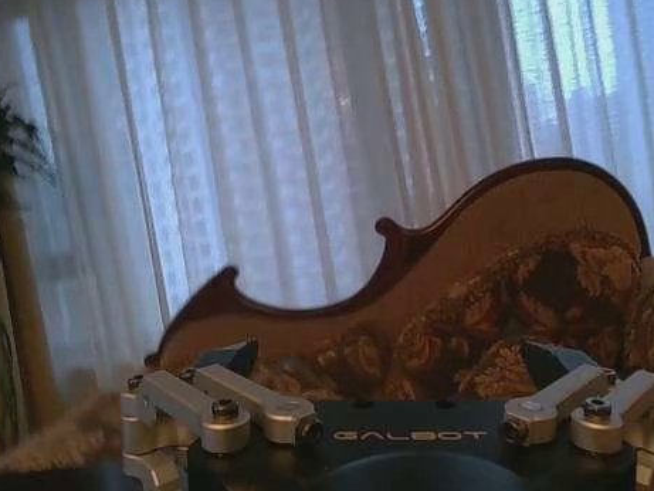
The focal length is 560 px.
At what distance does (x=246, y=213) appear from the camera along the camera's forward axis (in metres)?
2.432

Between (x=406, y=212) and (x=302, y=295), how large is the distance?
576 mm

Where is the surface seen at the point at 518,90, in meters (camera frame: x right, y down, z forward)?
(0.791, -0.642, 2.214)

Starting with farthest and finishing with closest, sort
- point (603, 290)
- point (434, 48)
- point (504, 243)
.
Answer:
point (434, 48) → point (504, 243) → point (603, 290)

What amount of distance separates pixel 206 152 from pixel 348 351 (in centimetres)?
123.4

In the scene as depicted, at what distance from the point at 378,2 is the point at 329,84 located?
39.4 centimetres

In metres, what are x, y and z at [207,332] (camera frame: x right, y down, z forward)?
(-0.381, 0.280, 1.828)

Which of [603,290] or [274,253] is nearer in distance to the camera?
[603,290]

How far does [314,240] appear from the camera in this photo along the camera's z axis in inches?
94.33

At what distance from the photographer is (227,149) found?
7.921ft

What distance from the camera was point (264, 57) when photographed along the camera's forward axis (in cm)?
234.6

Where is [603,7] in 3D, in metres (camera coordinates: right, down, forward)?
(1.111, -0.956, 2.108)

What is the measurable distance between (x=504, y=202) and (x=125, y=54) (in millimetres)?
1765

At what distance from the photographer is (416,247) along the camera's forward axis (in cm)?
176.2

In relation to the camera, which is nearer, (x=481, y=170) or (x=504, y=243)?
(x=504, y=243)

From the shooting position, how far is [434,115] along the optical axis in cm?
226.9

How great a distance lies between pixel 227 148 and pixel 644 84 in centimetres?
174.0

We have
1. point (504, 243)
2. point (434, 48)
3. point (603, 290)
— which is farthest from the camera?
point (434, 48)

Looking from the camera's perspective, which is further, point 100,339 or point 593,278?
point 100,339

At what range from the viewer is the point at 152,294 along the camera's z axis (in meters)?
2.540

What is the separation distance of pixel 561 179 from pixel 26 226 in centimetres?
231.5

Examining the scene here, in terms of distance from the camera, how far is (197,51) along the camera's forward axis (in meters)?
2.388

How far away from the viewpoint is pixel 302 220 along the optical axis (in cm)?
239.5
